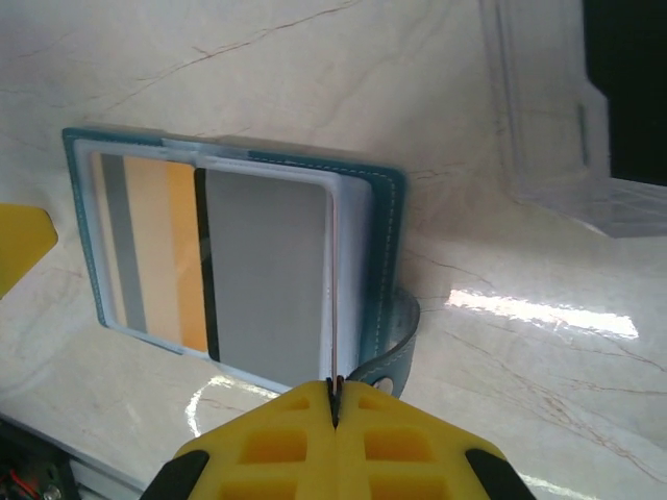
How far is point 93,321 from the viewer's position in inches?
9.21

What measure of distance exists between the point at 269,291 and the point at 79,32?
13.2cm

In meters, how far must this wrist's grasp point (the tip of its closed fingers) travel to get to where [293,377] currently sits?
0.075

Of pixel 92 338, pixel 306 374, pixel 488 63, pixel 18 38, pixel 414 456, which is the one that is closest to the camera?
pixel 414 456

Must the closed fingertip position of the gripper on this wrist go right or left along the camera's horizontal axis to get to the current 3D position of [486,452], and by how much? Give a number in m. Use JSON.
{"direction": "right", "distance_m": 0.022}

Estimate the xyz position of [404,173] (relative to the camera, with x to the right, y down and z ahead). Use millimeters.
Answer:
(24, -25, 129)

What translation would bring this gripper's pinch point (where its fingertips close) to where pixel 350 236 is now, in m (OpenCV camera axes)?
(0.006, -0.040, 0.038)

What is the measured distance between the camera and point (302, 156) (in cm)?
14.2

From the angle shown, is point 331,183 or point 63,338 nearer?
point 331,183

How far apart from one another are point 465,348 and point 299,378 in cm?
6.6

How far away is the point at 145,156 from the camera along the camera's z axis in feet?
0.531

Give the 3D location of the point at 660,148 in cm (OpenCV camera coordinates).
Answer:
(8.2, -2.5, 10.0)

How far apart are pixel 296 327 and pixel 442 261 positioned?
0.059 meters

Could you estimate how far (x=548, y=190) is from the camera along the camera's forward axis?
11.4 centimetres

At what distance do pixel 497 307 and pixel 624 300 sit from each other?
0.111ft

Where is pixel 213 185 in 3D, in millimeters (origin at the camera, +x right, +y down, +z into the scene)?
(-42, -24, 150)

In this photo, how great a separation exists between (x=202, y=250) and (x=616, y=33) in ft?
0.478

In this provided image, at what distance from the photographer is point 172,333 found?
191mm

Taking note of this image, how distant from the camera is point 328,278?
0.140 metres

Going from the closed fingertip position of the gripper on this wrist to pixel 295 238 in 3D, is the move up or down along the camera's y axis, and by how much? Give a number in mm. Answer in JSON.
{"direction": "up", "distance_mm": 40}

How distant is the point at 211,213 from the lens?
155 millimetres

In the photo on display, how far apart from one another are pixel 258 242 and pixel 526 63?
0.326ft

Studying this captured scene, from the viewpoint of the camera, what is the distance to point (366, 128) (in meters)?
0.130

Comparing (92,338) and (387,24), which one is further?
(92,338)

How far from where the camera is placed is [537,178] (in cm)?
11.4

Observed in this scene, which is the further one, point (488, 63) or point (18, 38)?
point (18, 38)

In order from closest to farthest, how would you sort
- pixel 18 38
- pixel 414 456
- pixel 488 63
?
1. pixel 414 456
2. pixel 488 63
3. pixel 18 38
